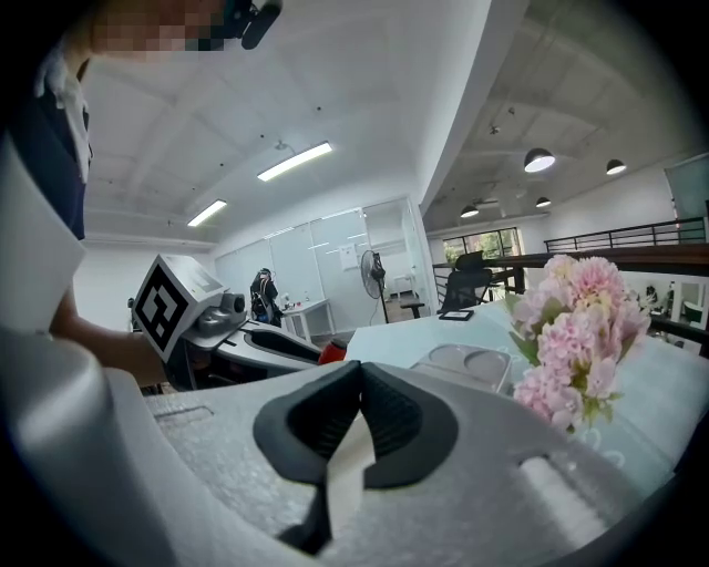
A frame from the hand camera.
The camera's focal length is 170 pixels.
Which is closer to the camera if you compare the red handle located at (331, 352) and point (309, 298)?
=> The red handle located at (331, 352)
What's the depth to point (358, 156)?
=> 2.86 m
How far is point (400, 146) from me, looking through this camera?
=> 2.68 m
